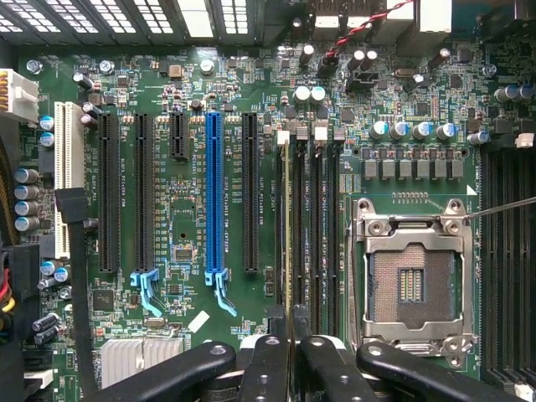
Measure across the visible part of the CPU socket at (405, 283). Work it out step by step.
Actual span: about 6.7 cm
Opposite edges: (364, 285), (472, 281)
Span in pixels = sqrt((472 - 364)^2 + (285 - 281)^2) = 108 px
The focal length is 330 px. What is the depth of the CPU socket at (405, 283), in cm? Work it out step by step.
Distance = focal length * actual span / span in pixels = 330 * 6.7 / 108 = 20.5 cm
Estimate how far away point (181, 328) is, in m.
0.195
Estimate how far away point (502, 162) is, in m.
0.199
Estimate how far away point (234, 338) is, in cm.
19.6
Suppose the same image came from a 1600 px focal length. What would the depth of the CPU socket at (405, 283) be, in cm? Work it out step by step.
Distance = focal length * actual span / span in pixels = 1600 * 6.7 / 108 = 99.3 cm
